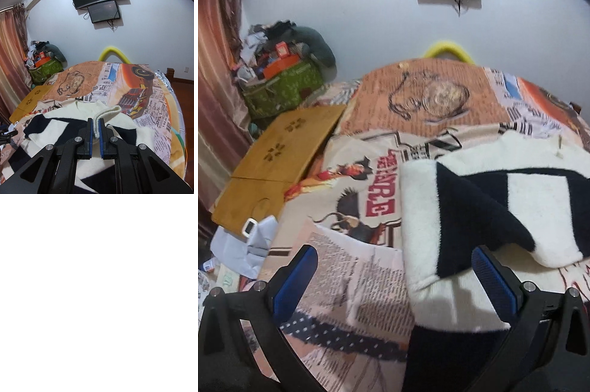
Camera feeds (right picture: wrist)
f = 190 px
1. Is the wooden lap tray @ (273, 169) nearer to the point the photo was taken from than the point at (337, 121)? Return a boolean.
True
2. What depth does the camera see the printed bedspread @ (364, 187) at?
26.5 cm
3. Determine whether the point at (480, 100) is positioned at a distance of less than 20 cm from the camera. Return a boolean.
False
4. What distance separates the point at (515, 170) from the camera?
20.7 cm
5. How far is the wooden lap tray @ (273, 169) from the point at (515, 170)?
52.8 cm
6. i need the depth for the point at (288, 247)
20.4 cm
